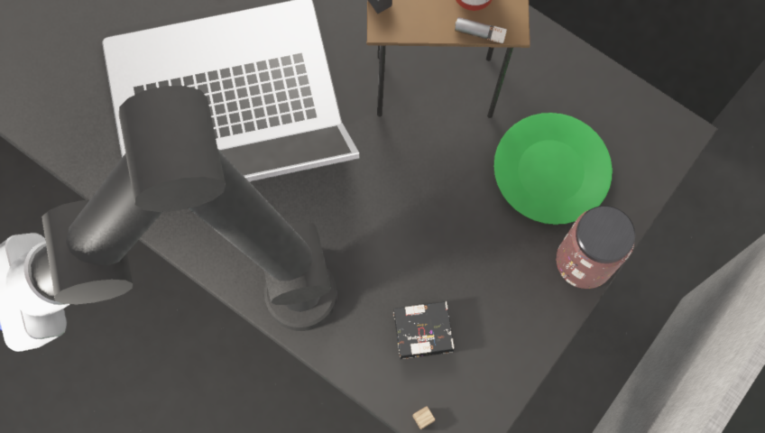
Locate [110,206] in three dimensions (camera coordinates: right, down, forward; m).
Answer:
(-0.247, -0.009, 0.971)

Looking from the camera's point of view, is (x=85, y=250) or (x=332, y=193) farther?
(x=332, y=193)

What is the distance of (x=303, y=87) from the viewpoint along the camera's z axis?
1.63 metres

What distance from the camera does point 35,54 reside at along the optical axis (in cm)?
165.6

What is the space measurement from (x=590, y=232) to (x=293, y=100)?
1.634 feet

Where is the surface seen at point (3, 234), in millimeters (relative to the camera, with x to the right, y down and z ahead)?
(-825, 40, 2326)

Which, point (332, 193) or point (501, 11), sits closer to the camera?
point (501, 11)

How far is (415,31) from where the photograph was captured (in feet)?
4.55

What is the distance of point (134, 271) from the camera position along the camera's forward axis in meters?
2.31

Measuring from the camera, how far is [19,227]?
2.33m

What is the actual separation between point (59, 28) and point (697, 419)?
1105mm

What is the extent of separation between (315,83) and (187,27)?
221mm

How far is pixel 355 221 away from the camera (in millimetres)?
1586

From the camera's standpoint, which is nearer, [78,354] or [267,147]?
[267,147]

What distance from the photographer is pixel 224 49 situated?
165.2 centimetres

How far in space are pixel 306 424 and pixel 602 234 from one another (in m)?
0.99

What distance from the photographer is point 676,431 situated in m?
1.43

